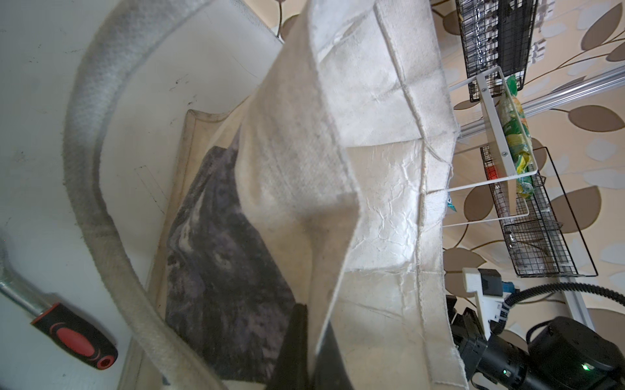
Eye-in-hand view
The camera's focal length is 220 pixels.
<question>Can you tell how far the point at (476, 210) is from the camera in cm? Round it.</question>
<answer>approximately 75 cm</answer>
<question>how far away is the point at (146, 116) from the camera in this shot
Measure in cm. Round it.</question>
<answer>approximately 26 cm</answer>
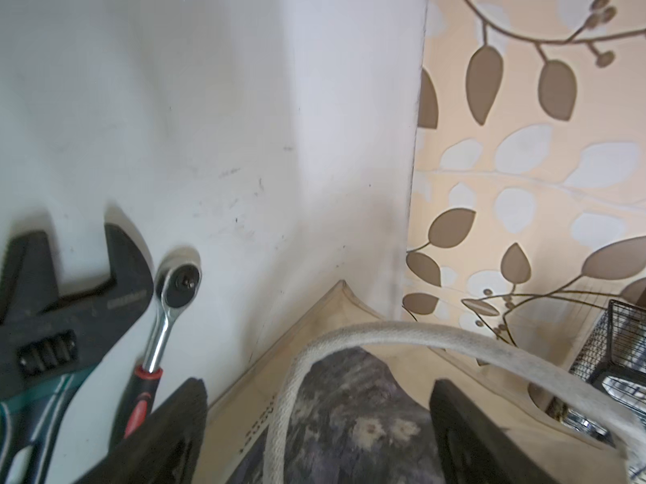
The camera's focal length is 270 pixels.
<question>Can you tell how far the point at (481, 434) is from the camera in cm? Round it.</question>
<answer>approximately 7 cm</answer>
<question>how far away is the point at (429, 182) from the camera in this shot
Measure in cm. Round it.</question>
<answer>approximately 58 cm</answer>
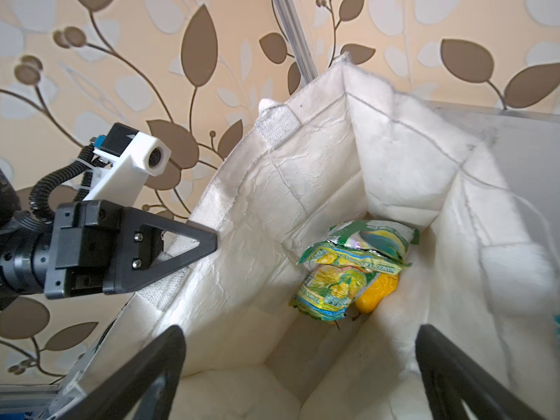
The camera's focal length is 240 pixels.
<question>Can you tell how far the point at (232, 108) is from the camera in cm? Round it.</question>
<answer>approximately 65 cm</answer>
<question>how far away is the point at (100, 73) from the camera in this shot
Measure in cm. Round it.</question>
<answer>approximately 46 cm</answer>
